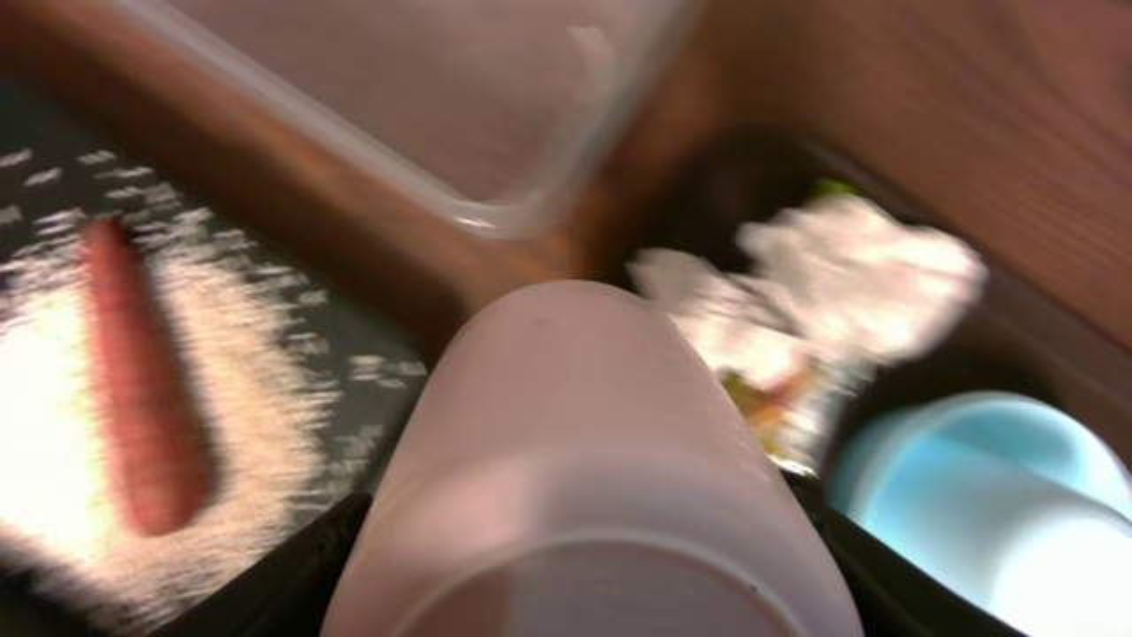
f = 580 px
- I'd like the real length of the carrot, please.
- 5.1 inches
